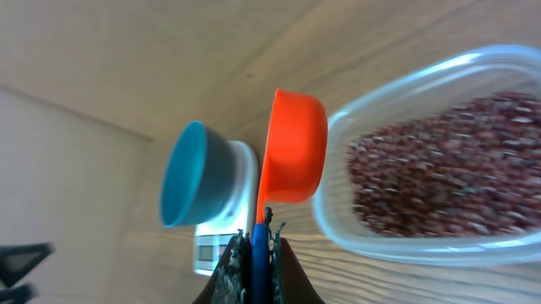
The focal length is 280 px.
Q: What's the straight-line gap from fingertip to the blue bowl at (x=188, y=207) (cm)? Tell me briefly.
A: approx 29 centimetres
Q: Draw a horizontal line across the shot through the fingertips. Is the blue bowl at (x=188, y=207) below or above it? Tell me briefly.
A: In the shot, the blue bowl at (x=188, y=207) is above the fingertips.
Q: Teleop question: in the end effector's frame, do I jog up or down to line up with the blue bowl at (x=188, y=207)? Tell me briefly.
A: You'd move down.
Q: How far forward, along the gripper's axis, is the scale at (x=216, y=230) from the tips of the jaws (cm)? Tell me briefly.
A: Close to 28 centimetres.
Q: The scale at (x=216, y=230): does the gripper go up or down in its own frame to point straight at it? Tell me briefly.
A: You'd move down.
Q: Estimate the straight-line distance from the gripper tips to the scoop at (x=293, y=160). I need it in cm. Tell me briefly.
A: Approximately 4 centimetres.
